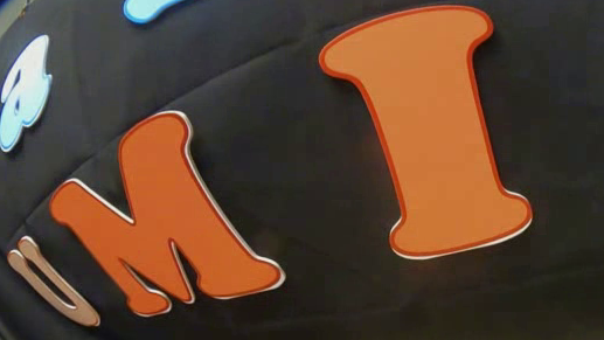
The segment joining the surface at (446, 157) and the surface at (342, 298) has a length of 9.7 in.
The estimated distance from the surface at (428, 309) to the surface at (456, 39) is 14.3 in.
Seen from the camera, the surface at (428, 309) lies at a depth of 16.7 in.
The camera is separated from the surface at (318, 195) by 16.0 in.
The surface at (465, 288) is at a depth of 15.6 in.
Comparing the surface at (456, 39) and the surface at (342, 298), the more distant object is the surface at (342, 298).
